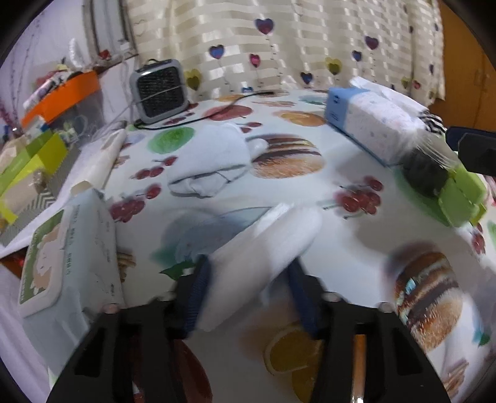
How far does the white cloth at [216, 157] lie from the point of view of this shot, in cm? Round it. Close to 16 centimetres.
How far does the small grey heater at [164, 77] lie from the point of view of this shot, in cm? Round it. Close to 29 centimetres.
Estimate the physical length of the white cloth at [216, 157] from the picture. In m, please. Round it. 0.08 metres end to end.
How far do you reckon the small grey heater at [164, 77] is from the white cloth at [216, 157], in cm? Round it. Best guess: 30 centimetres.
